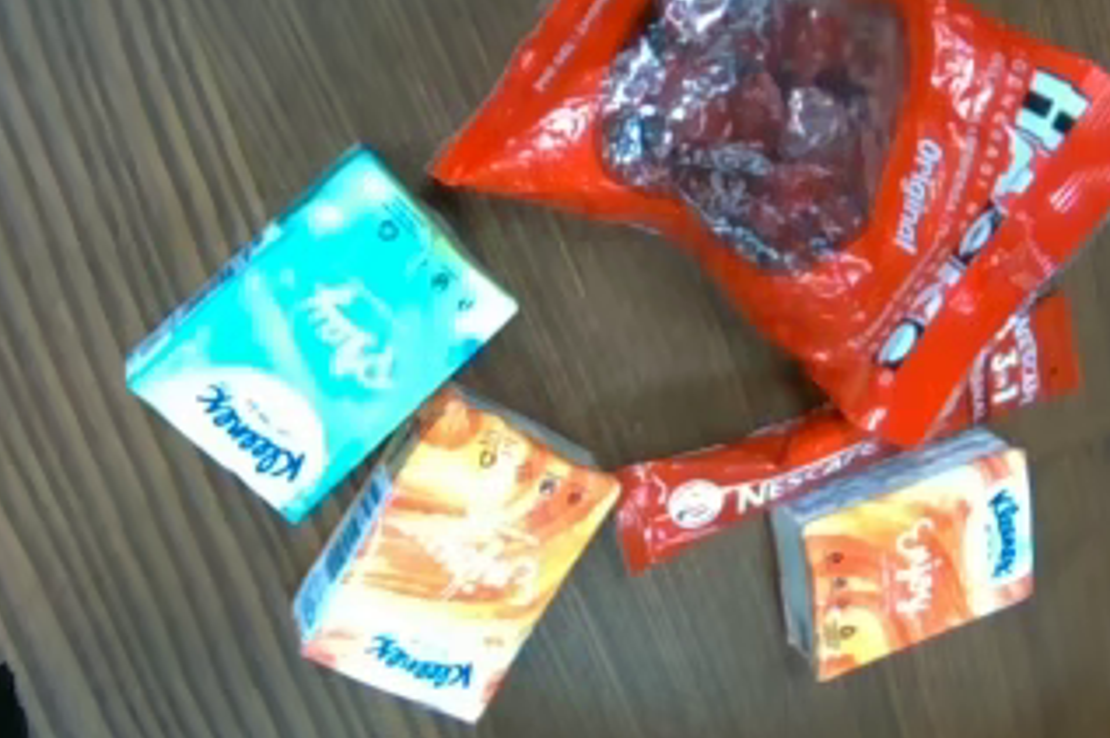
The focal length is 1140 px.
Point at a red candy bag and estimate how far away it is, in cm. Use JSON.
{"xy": [747, 103], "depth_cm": 26.2}
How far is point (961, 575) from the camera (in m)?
0.331
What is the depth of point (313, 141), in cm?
27.0
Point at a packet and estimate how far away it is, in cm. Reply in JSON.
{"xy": [484, 501], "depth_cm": 27.6}
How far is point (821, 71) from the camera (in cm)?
26.9
